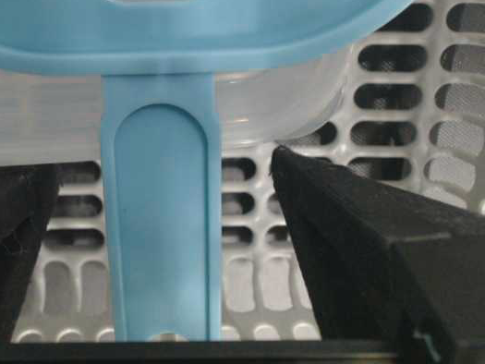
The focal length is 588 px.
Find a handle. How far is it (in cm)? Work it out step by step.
Location: (162, 225)
Opposite edges: (105, 209), (220, 206)
Size in the image = √((220 − 105)² + (209 − 206)²) = 115 px
Physical size ≈ 2.6 cm
Distance from the camera = focal length × physical size ÷ size in the image = 588 × 2.6 ÷ 115 = 13.3 cm
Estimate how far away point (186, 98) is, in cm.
12.2
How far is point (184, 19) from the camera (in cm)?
11.8
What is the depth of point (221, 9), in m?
0.118
